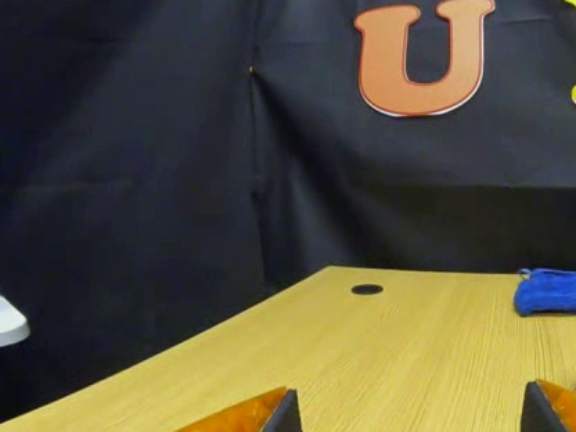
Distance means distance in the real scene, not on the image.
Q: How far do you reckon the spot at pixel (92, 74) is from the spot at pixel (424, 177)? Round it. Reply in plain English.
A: My estimate is 69 cm.
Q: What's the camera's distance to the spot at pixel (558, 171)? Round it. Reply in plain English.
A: 64 cm from the camera.
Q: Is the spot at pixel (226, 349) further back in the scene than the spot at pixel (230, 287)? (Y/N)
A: N.
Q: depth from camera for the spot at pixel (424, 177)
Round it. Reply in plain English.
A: About 78 cm.
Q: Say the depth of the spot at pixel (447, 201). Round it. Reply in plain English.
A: 77 cm.
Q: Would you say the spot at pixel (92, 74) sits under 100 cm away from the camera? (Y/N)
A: Y.
